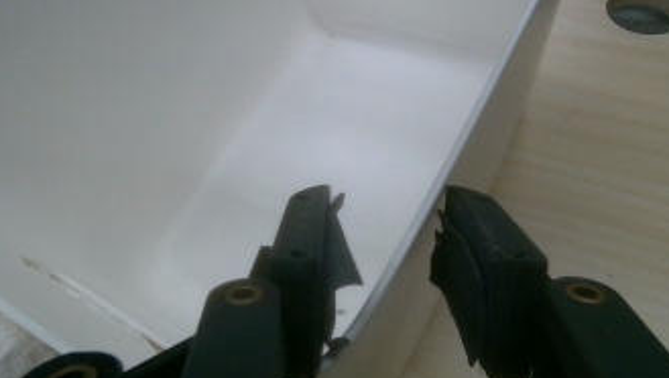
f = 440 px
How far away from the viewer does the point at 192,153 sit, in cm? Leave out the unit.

28.1

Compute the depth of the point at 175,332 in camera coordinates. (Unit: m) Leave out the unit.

0.238

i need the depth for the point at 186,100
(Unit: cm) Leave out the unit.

27.4

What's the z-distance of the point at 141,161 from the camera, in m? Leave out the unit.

0.261

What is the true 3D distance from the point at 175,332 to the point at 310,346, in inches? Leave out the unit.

7.4

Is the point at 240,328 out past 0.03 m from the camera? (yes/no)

Yes

